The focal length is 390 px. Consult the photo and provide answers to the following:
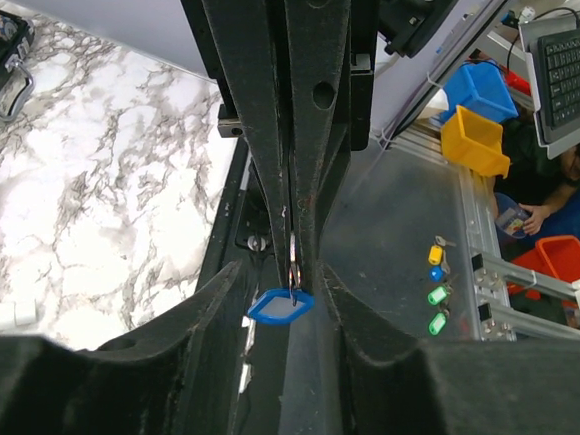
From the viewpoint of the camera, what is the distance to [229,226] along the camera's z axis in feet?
2.116

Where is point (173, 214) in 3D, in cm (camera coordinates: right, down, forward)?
(-18.3, -0.5, 61.9)

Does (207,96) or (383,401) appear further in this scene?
(207,96)

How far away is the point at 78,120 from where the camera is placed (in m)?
0.638

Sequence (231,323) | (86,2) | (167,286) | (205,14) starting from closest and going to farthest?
(231,323)
(205,14)
(167,286)
(86,2)

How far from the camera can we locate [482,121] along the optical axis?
3.190ft

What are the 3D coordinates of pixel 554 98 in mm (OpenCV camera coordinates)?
(374, -168, 545)

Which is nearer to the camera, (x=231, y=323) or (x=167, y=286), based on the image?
(x=231, y=323)

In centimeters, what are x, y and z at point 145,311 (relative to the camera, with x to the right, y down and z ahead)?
(-19.6, 12.8, 53.1)

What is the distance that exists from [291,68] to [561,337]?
0.879 m

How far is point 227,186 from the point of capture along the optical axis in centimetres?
68.3

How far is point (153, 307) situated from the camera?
538mm

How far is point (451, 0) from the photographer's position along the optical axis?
1.427 ft

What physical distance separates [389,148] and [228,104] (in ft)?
2.474

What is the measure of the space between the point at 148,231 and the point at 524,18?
1.207 m

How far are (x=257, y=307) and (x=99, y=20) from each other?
0.806m

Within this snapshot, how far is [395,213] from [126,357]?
2.550ft

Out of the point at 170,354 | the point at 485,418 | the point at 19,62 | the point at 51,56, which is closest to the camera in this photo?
the point at 485,418

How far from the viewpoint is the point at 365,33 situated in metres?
0.162

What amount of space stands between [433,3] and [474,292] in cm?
55.7

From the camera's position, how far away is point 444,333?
698 millimetres

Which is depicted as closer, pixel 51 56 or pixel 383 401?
pixel 383 401

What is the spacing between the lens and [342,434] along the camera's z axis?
6.6 cm
